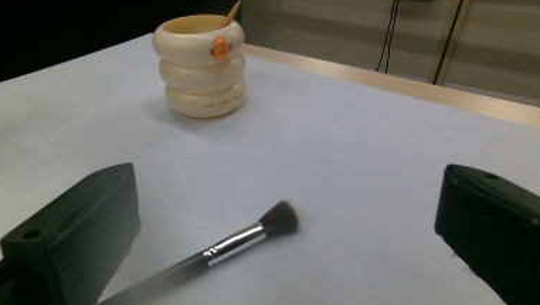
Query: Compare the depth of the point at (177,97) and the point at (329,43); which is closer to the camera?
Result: the point at (177,97)
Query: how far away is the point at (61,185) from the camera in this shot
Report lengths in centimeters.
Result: 27.7 centimeters
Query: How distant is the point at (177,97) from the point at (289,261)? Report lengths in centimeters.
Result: 23.1 centimeters
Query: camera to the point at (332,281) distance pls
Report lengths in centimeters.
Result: 20.2 centimeters
